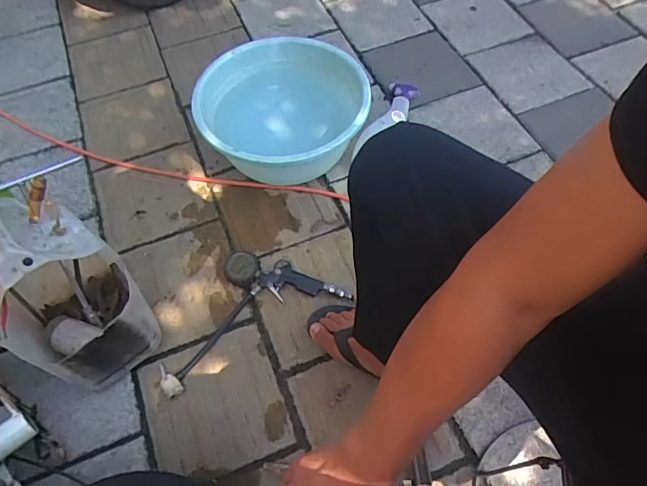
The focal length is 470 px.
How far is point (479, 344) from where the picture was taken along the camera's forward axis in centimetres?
36.1

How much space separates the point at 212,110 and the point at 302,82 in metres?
0.213

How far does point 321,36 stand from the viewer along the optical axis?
1221 millimetres

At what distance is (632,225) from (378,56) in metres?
1.048

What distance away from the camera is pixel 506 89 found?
46.19 inches

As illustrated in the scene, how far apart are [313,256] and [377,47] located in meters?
0.621

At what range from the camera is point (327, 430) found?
0.809 metres

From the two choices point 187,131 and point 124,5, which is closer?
point 187,131

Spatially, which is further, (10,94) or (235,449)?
(10,94)

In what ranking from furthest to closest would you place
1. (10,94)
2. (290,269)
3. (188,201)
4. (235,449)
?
1. (10,94)
2. (188,201)
3. (290,269)
4. (235,449)

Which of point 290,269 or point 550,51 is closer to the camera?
point 290,269

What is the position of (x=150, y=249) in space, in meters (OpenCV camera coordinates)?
(-0.361, 0.014, 0.981)

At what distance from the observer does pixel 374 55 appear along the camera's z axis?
1.207 metres

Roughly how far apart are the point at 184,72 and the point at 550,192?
1.102m

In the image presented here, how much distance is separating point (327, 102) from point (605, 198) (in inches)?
33.96

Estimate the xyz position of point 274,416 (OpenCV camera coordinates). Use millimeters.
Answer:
(-85, 303, 817)

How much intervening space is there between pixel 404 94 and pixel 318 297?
21.89 inches

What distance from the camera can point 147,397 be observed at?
83.1cm

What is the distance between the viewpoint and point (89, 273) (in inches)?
36.38

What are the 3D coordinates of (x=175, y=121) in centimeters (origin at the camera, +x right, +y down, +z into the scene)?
(-35.7, -29.3, 113.2)

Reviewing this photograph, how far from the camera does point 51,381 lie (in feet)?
2.742

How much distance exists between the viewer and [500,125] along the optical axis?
1.102m

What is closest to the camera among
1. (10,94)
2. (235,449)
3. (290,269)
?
(235,449)
